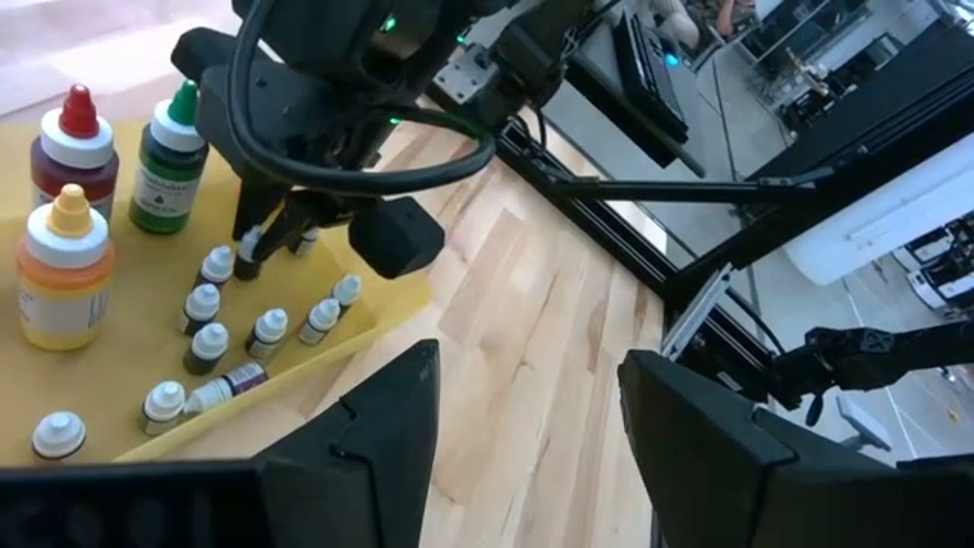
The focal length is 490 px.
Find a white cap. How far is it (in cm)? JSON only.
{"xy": [58, 433], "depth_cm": 22.4}
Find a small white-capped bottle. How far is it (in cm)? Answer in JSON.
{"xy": [168, 396], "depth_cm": 25.7}
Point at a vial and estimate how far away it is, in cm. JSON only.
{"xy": [210, 341], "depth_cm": 28.1}
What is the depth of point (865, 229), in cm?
355.9
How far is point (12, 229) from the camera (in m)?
0.286
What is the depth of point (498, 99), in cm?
61.2
